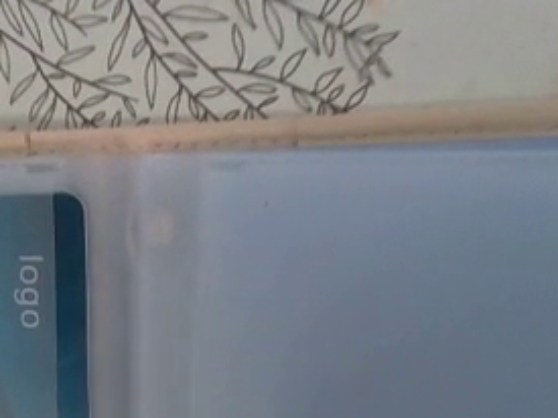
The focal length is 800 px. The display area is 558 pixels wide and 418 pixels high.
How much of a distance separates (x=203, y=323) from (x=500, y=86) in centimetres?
5.2

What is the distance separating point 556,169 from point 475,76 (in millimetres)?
17

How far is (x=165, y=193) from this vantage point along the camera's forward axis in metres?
0.12

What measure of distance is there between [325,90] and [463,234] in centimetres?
2.9

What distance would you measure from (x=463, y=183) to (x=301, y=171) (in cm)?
2.2

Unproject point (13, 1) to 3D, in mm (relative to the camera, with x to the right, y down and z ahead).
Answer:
(-44, -35, 132)

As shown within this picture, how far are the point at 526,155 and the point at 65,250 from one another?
6.8cm

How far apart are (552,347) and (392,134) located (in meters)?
0.04

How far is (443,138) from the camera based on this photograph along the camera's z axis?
4.61 inches

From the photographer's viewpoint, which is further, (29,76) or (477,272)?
(29,76)

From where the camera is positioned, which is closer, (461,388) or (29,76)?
(461,388)

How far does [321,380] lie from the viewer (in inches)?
4.46

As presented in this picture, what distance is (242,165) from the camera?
120 millimetres

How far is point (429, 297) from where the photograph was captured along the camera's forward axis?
0.11 m

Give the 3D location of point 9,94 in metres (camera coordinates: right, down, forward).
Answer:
(-0.045, -0.019, 0.132)

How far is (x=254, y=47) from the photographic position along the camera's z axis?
123 mm

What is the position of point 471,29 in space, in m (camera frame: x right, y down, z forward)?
(0.025, -0.024, 0.117)

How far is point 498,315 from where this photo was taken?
109 millimetres

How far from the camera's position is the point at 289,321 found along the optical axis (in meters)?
0.12

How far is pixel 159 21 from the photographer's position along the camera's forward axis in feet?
0.42
